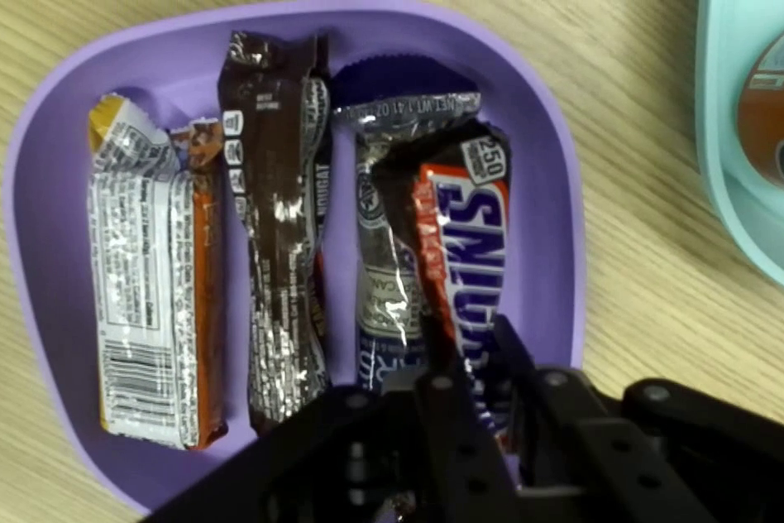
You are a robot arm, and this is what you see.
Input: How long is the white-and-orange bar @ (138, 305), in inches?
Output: 4.5 in
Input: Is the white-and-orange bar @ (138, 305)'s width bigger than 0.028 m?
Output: yes
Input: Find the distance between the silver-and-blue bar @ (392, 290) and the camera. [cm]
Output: 19.4 cm
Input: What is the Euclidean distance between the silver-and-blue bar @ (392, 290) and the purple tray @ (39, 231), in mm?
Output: 121 mm
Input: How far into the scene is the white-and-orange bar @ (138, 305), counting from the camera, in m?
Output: 0.202 m
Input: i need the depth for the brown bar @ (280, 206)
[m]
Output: 0.183 m
